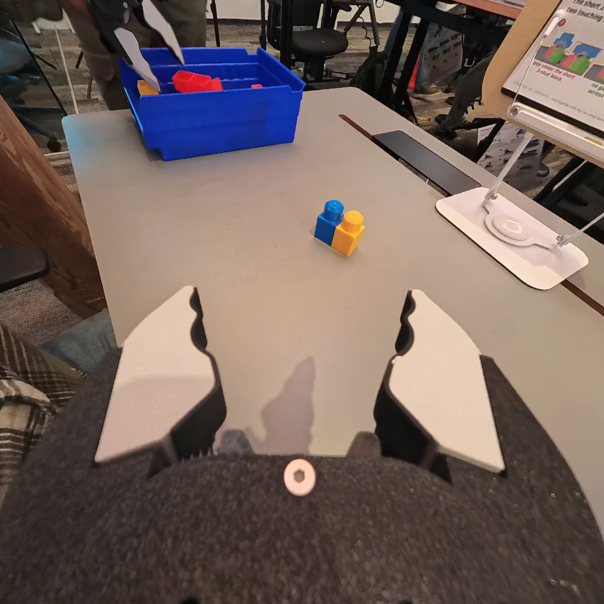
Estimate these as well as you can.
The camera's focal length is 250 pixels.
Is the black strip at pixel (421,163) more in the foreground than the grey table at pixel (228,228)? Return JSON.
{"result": false}

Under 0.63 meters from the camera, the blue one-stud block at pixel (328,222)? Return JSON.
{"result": true}

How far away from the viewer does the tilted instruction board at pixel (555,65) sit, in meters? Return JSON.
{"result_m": 0.307}

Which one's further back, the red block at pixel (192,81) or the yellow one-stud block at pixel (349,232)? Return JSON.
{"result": "red block"}

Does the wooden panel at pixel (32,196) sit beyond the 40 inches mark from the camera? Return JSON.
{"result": false}

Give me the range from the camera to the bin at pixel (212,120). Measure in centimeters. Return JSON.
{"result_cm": 43.7}

